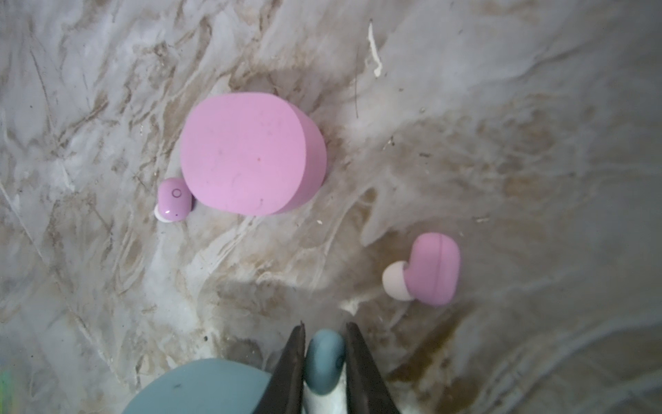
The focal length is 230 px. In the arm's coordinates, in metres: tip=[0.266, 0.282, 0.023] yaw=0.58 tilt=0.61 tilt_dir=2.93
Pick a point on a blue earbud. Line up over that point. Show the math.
Blue earbud: at (324, 361)
Where the gripper would land: (322, 337)
Error right in the picture: about 0.006 m
Error up in the picture: about -0.002 m
Picture right, in the arm's axes = (cos(yaw), sin(yaw)) = (cos(0.58), sin(0.58)) = (0.836, 0.548)
Picture up, in the arm's axes = (-sin(yaw), cos(yaw)) = (-0.548, 0.836)
Move = error right * picture right + error up * picture up = 0.006 * (0.836, 0.548) + (-0.002) * (-0.548, 0.836) = (0.006, 0.002) m
Target = tip + move = (0.266, 0.282) + (0.006, 0.002) = (0.272, 0.284) m
Length of the move = sqrt(0.006^2 + 0.002^2) = 0.006 m
Lined up before moving (within 0.02 m)? 0.006 < 0.02, so yes
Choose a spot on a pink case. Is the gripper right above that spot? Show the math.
Pink case: at (243, 154)
Where the gripper would land: (322, 337)
Error right in the picture: about -0.020 m
Error up in the picture: about 0.067 m
Picture right, in the arm's axes = (cos(yaw), sin(yaw)) = (cos(0.58), sin(0.58)) = (0.836, 0.548)
Picture up, in the arm's axes = (-sin(yaw), cos(yaw)) = (-0.548, 0.836)
Move = error right * picture right + error up * picture up = -0.020 * (0.836, 0.548) + 0.067 * (-0.548, 0.836) = (-0.053, 0.045) m
Target = tip + move = (0.266, 0.282) + (-0.053, 0.045) = (0.213, 0.327) m
Length of the move = sqrt((-0.053)^2 + 0.045^2) = 0.070 m
Lined up (within 0.02 m)? 0.070 >= 0.02, so no
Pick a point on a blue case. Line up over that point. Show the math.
Blue case: at (200, 387)
Where the gripper would land: (322, 337)
Error right in the picture: about -0.041 m
Error up in the picture: about -0.016 m
Picture right, in the arm's axes = (cos(yaw), sin(yaw)) = (cos(0.58), sin(0.58)) = (0.836, 0.548)
Picture up, in the arm's axes = (-sin(yaw), cos(yaw)) = (-0.548, 0.836)
Move = error right * picture right + error up * picture up = -0.041 * (0.836, 0.548) + (-0.016) * (-0.548, 0.836) = (-0.026, -0.036) m
Target = tip + move = (0.266, 0.282) + (-0.026, -0.036) = (0.240, 0.246) m
Length of the move = sqrt((-0.026)^2 + (-0.036)^2) = 0.044 m
Lined up before moving (within 0.02 m)? 0.044 >= 0.02, so no
